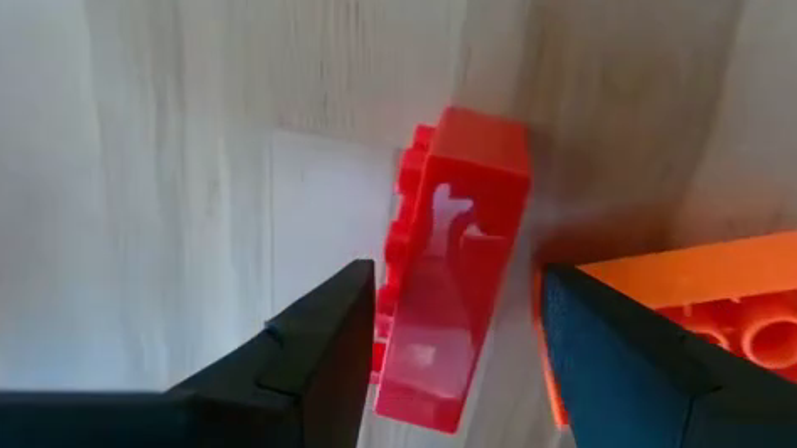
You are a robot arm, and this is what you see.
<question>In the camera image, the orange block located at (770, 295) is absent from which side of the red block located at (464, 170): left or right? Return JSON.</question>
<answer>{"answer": "left"}</answer>
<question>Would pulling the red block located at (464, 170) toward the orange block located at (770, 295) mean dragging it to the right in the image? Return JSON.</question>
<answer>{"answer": "yes"}</answer>
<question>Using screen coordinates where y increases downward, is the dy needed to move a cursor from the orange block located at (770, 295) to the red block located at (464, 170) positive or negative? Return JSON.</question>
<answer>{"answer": "negative"}</answer>
